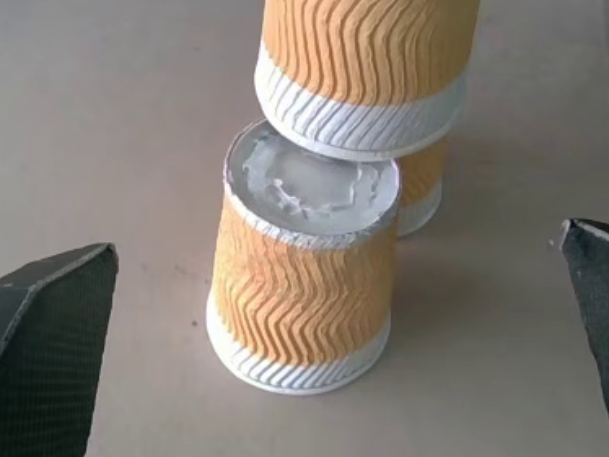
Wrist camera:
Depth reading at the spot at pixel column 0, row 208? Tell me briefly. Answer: Looks like 283 mm.
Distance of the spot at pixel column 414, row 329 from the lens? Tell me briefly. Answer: 253 mm, roughly.
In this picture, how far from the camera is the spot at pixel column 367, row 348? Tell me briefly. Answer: It's 234 mm away.
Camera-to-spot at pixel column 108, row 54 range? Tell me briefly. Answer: 351 mm from the camera.
